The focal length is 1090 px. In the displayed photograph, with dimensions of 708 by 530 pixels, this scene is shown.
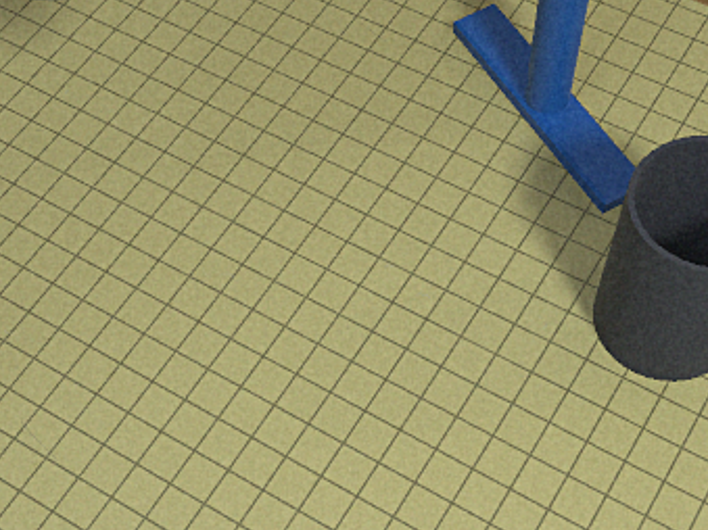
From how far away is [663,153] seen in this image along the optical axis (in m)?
0.514

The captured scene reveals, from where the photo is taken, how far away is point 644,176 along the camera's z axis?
0.517 m

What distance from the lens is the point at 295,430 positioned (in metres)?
0.553

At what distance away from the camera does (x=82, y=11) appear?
721 mm

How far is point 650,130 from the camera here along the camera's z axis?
649mm

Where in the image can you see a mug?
(706, 226)

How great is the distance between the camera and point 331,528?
1.718ft

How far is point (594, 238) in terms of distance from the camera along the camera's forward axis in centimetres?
61.0
